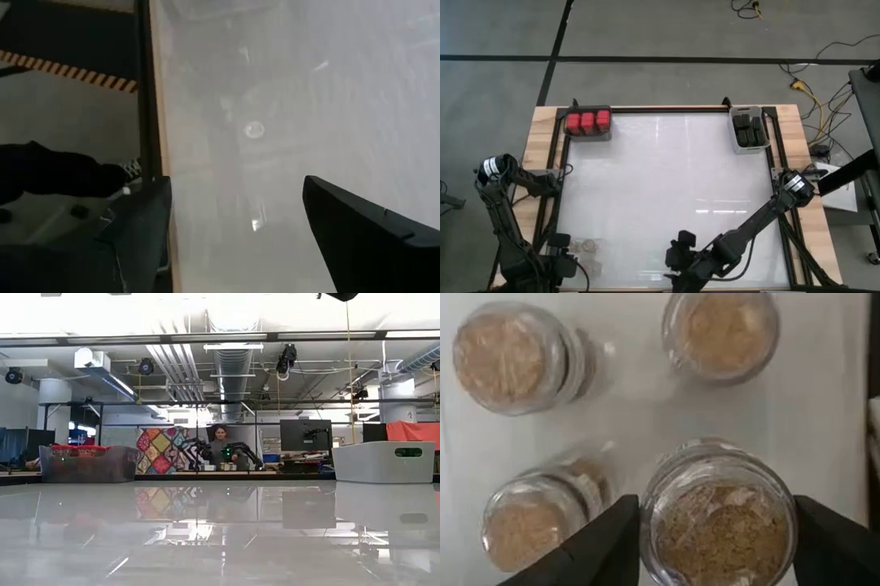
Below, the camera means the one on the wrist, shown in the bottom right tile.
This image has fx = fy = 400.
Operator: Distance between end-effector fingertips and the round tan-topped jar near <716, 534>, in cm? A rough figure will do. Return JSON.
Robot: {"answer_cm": 2}
